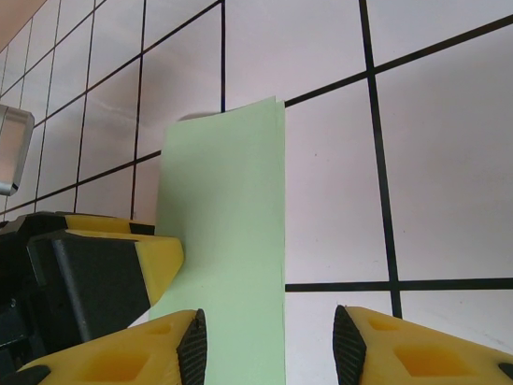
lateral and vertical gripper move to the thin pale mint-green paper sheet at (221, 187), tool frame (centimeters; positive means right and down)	[-2.8, 2.8]
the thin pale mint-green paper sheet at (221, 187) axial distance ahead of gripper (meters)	0.139
